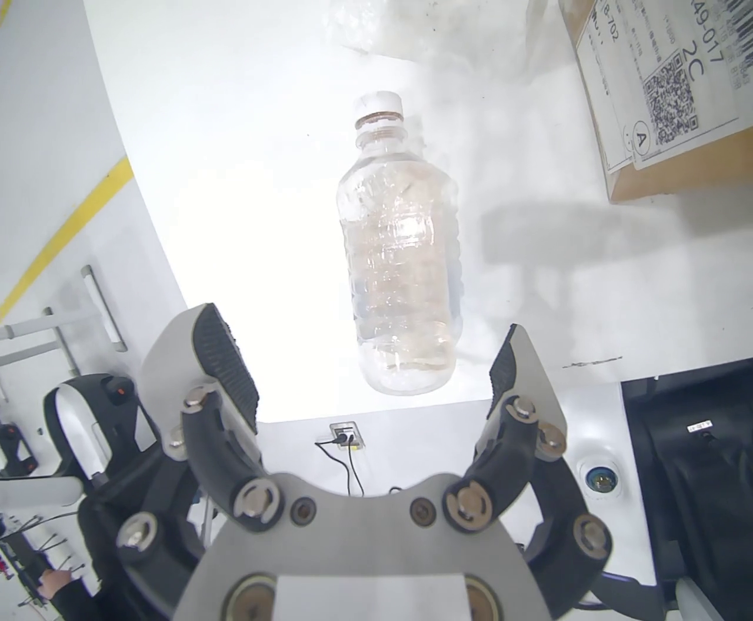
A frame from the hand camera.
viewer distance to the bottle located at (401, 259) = 15.8 centimeters
